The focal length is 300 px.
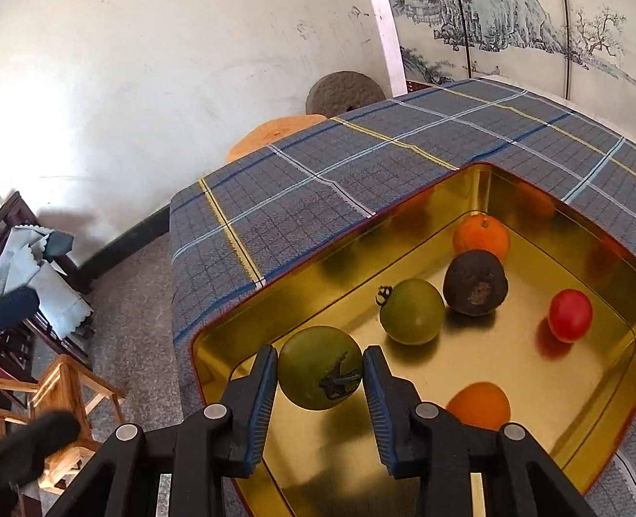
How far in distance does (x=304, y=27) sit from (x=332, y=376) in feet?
5.379

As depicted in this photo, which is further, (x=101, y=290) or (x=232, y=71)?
(x=101, y=290)

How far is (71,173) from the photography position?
1.147m

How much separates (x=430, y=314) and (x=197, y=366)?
0.124m

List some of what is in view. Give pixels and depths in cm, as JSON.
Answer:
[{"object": "dark brown fruit", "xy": [475, 282], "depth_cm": 15.1}, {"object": "orange", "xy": [482, 238], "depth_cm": 16.8}, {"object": "green tomato", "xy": [318, 368], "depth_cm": 10.8}, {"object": "desk", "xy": [369, 164], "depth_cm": 31.1}, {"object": "gold-lined tin tray", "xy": [477, 189], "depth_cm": 20.1}, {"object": "small red tomato", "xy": [570, 314], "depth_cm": 12.2}]

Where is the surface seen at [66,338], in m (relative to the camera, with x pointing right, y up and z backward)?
(-1.166, -0.346, -0.996)

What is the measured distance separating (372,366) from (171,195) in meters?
1.661

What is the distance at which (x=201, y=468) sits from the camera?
1.99 inches

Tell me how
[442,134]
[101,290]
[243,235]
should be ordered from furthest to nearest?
[101,290] > [442,134] > [243,235]

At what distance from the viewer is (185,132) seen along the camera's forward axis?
132.4 centimetres

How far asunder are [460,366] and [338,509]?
0.102 m

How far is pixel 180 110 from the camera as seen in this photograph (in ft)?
4.081

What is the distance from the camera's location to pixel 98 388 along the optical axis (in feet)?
2.600

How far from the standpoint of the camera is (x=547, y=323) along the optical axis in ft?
0.475

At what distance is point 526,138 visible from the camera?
28.8 cm

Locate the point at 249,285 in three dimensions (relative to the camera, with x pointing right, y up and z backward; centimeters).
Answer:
(-5.4, -2.1, -23.3)

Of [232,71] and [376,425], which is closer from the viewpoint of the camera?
[376,425]

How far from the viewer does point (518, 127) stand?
12.18 inches
